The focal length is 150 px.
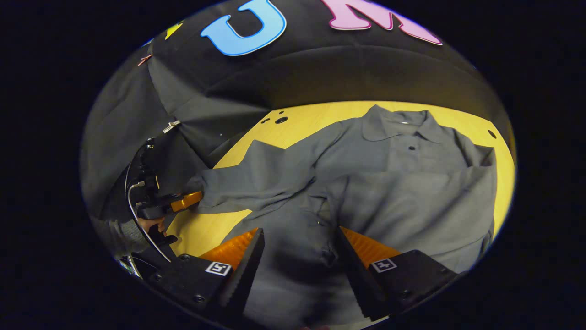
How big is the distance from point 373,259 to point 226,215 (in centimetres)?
32.1

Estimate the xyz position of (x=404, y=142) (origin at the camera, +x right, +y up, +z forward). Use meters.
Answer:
(0.246, 0.067, 0.255)

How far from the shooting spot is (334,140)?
1.058 feet

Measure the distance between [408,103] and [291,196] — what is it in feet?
1.761

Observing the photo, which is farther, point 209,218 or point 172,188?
point 172,188

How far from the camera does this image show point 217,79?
454 mm

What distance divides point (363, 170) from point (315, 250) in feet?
0.574

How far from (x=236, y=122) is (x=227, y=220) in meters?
0.564

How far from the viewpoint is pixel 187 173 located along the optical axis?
700 millimetres

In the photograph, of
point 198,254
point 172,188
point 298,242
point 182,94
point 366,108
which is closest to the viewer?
point 298,242

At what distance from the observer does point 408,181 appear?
0.625ft

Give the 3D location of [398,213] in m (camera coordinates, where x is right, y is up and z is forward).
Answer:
(0.148, -0.071, 0.160)

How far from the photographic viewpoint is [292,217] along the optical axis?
0.233 meters

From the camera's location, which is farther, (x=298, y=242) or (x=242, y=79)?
(x=242, y=79)

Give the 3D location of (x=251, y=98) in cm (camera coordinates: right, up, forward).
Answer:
(-19.3, 35.9, 57.7)

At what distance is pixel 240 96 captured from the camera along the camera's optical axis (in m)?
0.567

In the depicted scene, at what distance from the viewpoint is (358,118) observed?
359 millimetres

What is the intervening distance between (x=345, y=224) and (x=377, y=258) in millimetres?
123

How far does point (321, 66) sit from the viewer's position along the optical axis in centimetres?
35.5

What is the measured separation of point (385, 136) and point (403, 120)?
116mm

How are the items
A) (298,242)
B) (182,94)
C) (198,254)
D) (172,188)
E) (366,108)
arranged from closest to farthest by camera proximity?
(298,242) < (198,254) < (366,108) < (182,94) < (172,188)

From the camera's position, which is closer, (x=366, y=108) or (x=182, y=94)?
(x=366, y=108)

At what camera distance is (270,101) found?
0.585 meters
